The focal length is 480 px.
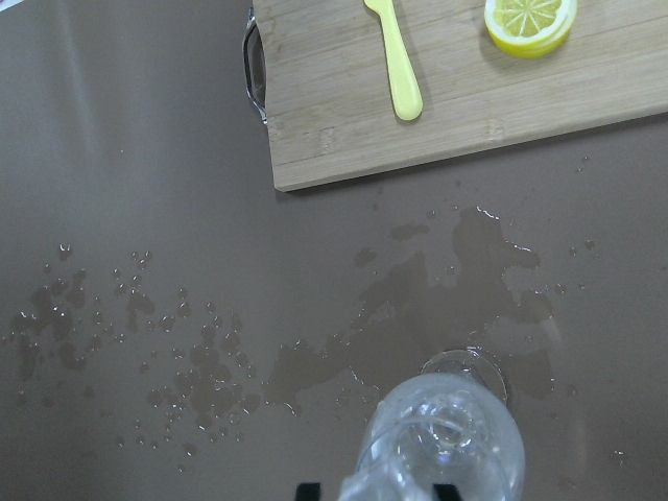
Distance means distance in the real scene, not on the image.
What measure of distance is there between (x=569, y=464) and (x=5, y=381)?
21.69 inches

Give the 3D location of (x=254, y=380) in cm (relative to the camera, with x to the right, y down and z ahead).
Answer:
(-7.2, 11.7, 42.9)

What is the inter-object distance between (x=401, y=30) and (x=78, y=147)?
352 mm

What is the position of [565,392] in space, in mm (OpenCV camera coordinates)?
(168, 105, 353)

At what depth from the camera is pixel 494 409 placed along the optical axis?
9.06 inches

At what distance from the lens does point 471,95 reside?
37.2 cm

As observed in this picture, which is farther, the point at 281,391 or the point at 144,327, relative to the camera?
the point at 144,327

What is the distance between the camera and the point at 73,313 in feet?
1.63

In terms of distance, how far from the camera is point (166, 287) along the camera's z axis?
46.4 cm

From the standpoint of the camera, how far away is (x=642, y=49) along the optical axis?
338mm

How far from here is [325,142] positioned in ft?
1.33

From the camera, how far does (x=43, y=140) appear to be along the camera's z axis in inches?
20.69

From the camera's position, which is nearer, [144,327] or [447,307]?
[447,307]

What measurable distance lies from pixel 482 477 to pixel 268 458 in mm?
263

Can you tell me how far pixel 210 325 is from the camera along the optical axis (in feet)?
1.47

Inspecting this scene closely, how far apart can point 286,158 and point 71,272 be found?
0.27 metres

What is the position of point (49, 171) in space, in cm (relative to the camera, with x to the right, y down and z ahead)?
(-30.8, -8.3, 52.0)

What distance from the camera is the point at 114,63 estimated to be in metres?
0.50

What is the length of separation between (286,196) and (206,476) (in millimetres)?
263

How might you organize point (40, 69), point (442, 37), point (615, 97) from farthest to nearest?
point (40, 69) > point (442, 37) > point (615, 97)

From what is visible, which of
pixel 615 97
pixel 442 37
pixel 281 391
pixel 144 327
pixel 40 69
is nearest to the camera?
pixel 615 97

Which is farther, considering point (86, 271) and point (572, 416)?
point (86, 271)

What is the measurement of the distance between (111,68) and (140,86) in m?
0.04
